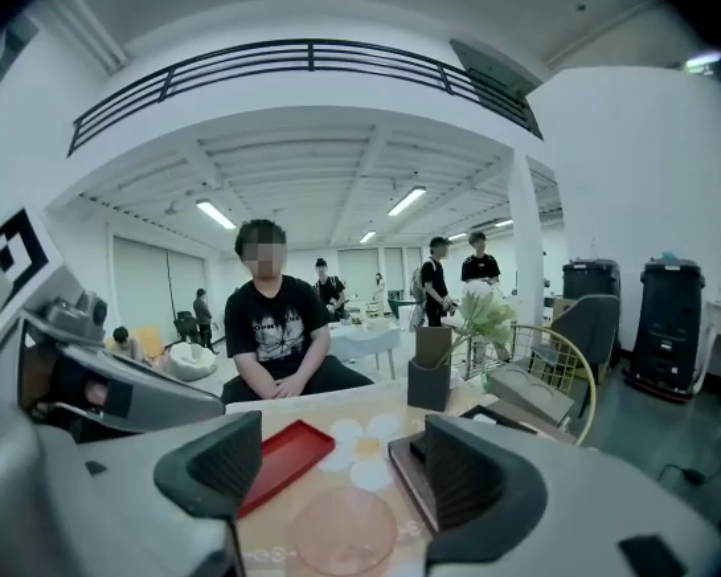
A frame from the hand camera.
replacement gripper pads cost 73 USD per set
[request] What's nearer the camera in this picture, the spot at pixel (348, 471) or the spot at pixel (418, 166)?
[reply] the spot at pixel (348, 471)
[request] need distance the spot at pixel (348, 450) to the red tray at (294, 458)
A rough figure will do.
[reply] about 90 millimetres
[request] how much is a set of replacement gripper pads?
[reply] 73 USD
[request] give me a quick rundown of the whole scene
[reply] A gripper is held over a table with a red tray, a pinkish see-through round item and a dark box on it. A person in a black graphic t-shirt sits across the table, face blurred out. Behind them is a big white room with more people, strip lights and a balcony with a black railing.
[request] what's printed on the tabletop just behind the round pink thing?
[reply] a white flower with a yellow center
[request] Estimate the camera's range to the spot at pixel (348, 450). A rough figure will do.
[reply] about 262 millimetres
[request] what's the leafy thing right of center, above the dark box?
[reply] a green plant
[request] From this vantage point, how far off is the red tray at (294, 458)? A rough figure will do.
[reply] about 239 millimetres
